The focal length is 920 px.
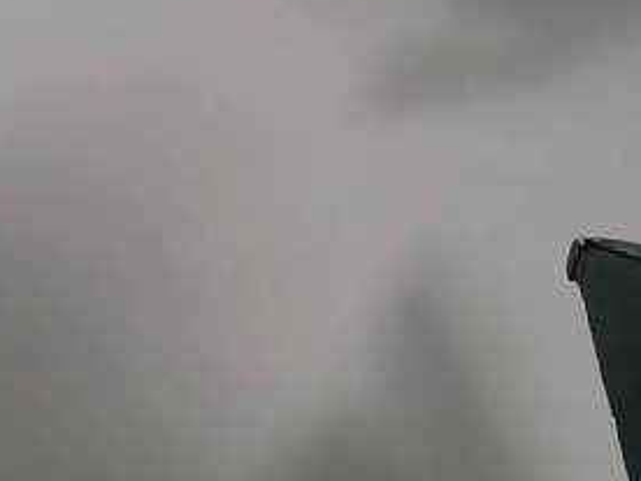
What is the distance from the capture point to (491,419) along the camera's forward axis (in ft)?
0.470

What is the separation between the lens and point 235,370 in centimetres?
14.2

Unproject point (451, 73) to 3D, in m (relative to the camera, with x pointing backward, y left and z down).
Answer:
(-0.198, -0.027, -0.036)

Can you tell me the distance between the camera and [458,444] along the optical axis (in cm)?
14.0

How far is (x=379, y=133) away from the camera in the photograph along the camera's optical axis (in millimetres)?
181

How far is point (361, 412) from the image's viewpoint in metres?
0.142

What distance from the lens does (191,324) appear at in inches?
5.69

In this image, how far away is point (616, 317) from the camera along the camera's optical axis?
0.329 ft

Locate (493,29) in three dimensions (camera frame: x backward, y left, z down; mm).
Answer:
(-211, -39, -48)

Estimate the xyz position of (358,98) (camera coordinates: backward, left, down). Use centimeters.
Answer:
(-18.7, -0.7, -2.9)

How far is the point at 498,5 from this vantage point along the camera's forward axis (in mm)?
216

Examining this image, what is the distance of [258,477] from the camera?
0.433ft

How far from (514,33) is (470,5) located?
0.48 inches
